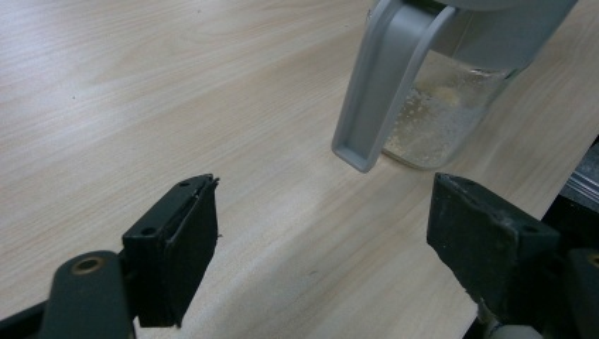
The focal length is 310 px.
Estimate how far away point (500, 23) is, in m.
0.11
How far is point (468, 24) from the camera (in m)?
0.11
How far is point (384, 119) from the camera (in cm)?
12.1
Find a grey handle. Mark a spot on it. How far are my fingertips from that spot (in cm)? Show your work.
Where the fingertips would meet: at (325, 189), depth ≈ 11.4 cm
Grey handle: at (406, 24), depth ≈ 10.3 cm
Forward = object depth − fingertip depth = 10.3 − 11.4 = -1.1 cm
Right of the fingertips ≈ 2.6 cm
Down from the fingertips ≈ -5.7 cm
Distance = √(forward² + right² + down²) = √((-1.1)² + 2.6² + (-5.7)²) = 6.4 cm
